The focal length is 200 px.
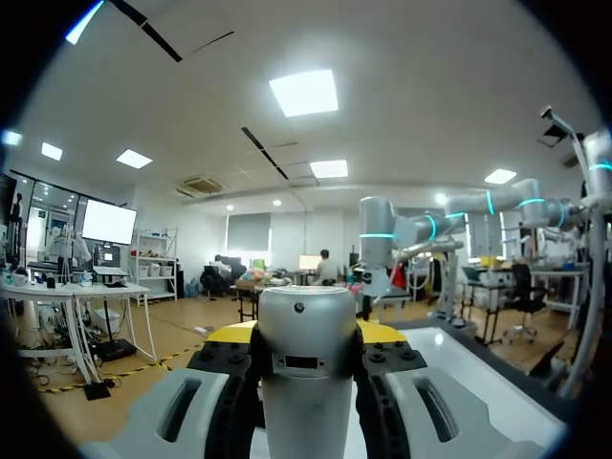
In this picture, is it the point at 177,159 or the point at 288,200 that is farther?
the point at 288,200

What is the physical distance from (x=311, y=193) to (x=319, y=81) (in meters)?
3.01

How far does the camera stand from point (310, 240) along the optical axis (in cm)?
510.0

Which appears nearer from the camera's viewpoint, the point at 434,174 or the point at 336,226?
the point at 434,174

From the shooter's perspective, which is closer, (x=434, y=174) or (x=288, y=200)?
(x=434, y=174)

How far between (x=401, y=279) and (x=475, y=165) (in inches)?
110.75

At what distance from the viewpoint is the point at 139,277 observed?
295.2 cm

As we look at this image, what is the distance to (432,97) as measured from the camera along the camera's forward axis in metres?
1.48

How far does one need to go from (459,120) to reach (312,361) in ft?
9.45

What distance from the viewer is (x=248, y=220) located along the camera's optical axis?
535.4 centimetres

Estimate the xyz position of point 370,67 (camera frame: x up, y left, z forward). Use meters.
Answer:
(1.525, -0.537, 1.285)

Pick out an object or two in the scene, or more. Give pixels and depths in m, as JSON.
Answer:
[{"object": "probe", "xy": [306, 367], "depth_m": 0.074}]

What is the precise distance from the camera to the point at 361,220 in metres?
0.58

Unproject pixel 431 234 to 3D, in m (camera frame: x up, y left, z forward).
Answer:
(0.008, -0.470, 0.689)

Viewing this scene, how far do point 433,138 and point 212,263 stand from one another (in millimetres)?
5557

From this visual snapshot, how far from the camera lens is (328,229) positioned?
200.61 inches

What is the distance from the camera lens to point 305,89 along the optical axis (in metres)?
1.53

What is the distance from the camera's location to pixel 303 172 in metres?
3.61
